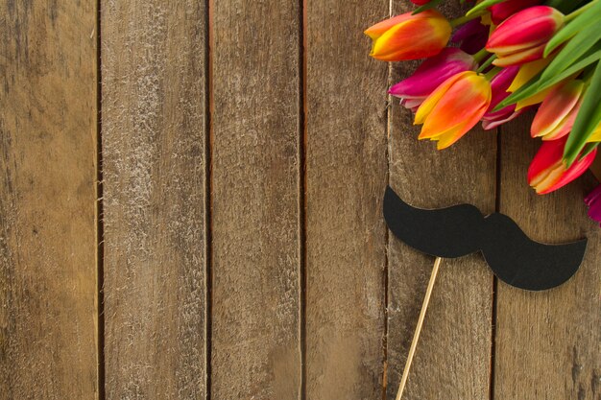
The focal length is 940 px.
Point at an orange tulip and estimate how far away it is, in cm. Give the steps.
Location: (409, 36)
Endpoints: (372, 45), (450, 28)
Size in the image = sqrt((450 - 372)^2 + (45 - 28)^2) = 80 px
Physical size ≈ 5.1 cm
Distance from the camera = focal length * physical size / size in the image = 940 * 5.1 / 80 = 59.9 cm
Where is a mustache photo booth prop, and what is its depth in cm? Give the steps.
Location: (484, 239)
Endpoints: (384, 212), (576, 270)
Size in the image = sqrt((576 - 384)^2 + (270 - 212)^2) = 201 px
Physical size ≈ 14.2 cm
Distance from the camera = focal length * physical size / size in the image = 940 * 14.2 / 201 = 66.4 cm
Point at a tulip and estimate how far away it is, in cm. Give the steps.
Location: (431, 76)
Endpoints: (398, 97), (468, 54)
Size in the image = sqrt((468 - 398)^2 + (97 - 54)^2) = 82 px
Physical size ≈ 5.3 cm
Distance from the camera = focal length * physical size / size in the image = 940 * 5.3 / 82 = 60.8 cm
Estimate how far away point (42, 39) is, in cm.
66.2
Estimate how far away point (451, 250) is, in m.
0.664
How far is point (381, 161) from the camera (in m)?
0.677
